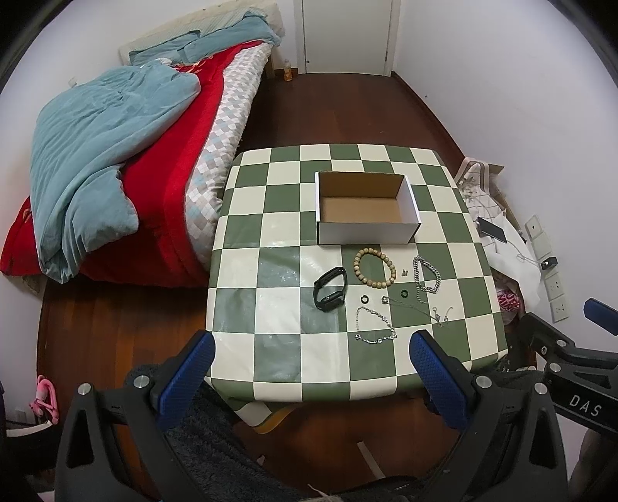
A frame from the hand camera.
checking depth order, the empty open cardboard box at [365, 208] or the black wristband at [330, 289] nearer the camera?
The black wristband.
How far back from the lens is the green-and-cream checkered table at [270, 309]?
Approx. 37.8 cm.
Give me the range from the camera to the point at [223, 418].
Approx. 31.2 cm.
Distance from the green-and-cream checkered table at [270, 309] to the empty open cardboard box at [365, 208]?
Approx. 26.7 cm.
how far apart the tiny charm at [404, 273] and the black wristband at [330, 289]
Approx. 13.4 cm.
does the point at [413, 146] exceed 50 cm in distance from the camera
Write 1 for yes and 0 for no.
1
how much deeper in the frame is the tiny charm at [404, 273] than the point at [345, 372]
Approx. 6.2 cm.
Compute the depth of the point at [125, 356] in camera coordinates.
Approx. 70.9 cm.
